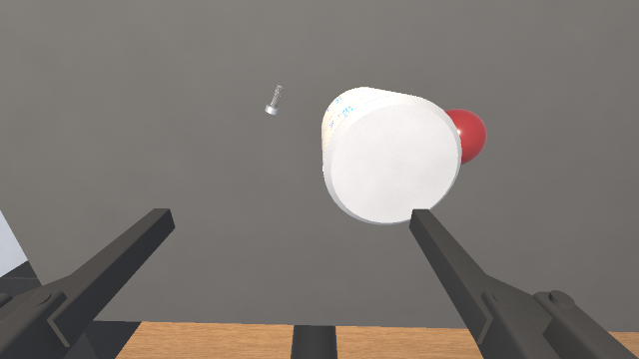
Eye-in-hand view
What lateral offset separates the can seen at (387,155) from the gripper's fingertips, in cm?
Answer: 4.7 cm to the right
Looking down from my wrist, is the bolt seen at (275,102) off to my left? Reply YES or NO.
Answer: YES
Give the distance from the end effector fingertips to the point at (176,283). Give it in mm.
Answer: Approx. 282 mm
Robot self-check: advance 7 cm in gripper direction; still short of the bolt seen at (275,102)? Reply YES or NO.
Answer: YES
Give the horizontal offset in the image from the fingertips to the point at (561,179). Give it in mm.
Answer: 263 mm to the right
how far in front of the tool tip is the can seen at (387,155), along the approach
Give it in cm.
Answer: Approx. 2.7 cm
